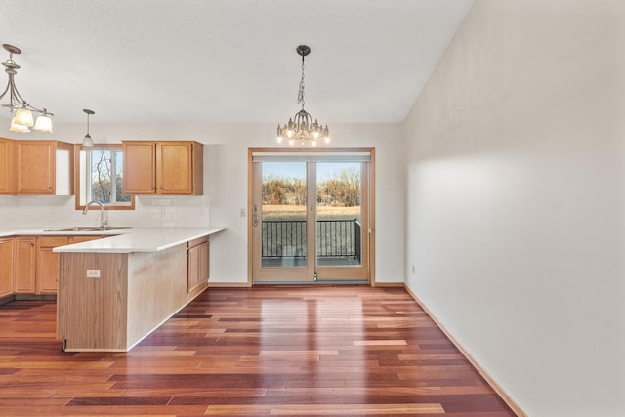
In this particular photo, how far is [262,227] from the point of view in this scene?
4.82m

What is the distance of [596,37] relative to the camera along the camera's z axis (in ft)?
4.21

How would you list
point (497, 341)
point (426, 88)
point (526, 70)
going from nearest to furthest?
point (526, 70) → point (497, 341) → point (426, 88)

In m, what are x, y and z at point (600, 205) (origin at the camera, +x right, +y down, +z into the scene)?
(1.21, -0.01, 1.27)

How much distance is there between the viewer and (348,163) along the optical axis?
15.7ft

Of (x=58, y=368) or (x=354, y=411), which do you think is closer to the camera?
(x=354, y=411)

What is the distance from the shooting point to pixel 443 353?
255 cm

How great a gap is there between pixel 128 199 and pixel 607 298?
17.5 feet

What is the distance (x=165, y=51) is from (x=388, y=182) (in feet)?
10.8

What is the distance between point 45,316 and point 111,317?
1534 mm

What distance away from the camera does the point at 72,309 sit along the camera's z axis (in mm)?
2613

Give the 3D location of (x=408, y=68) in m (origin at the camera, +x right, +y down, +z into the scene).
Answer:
(1.04, -1.52, 3.29)

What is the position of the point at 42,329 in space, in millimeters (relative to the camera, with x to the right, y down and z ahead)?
(-2736, 1227, 3068)

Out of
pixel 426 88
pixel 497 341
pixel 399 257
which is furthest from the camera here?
pixel 399 257

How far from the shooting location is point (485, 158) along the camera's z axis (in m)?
2.19

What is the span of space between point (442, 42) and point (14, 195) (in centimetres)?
592

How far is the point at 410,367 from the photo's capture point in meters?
2.33

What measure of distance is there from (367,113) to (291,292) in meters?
2.79

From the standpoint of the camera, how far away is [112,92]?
3771mm

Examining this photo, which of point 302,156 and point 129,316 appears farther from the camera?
point 302,156

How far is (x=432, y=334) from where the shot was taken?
2906mm

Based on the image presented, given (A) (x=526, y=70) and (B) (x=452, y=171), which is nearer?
(A) (x=526, y=70)

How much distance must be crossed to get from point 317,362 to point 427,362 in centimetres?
87
